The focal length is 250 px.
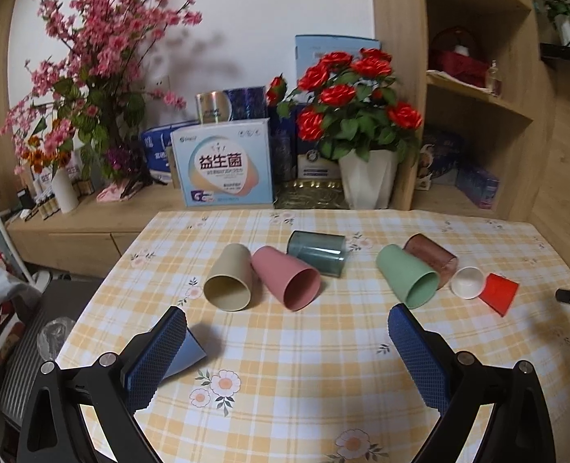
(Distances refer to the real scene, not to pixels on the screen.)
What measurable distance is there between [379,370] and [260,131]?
58.3 centimetres

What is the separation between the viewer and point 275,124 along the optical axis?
2.466ft

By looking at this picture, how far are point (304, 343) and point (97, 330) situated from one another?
35.3cm

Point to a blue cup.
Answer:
(186, 351)

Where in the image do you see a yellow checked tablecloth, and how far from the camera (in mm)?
(288,371), 285 mm

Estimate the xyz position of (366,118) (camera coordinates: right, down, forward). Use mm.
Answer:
(156, -220, 431)

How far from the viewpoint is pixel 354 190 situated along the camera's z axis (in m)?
0.632

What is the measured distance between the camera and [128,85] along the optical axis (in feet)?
2.166

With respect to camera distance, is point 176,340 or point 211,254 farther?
point 211,254

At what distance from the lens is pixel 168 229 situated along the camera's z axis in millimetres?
581

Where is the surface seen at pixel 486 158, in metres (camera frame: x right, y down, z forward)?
(0.743, -0.272, 0.670)

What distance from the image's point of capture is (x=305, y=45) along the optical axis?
0.630m

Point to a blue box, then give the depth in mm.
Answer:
(225, 164), 662 mm

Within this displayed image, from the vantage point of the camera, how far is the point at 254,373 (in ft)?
0.932

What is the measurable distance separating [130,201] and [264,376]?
0.833 meters

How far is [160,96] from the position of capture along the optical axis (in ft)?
2.391

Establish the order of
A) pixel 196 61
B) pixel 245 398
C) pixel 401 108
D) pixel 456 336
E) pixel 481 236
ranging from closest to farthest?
pixel 245 398 → pixel 456 336 → pixel 401 108 → pixel 481 236 → pixel 196 61

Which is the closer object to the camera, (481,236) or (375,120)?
(375,120)

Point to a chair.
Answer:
[31,355]

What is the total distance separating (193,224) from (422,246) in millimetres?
513

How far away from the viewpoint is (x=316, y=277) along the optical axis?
1.236 feet
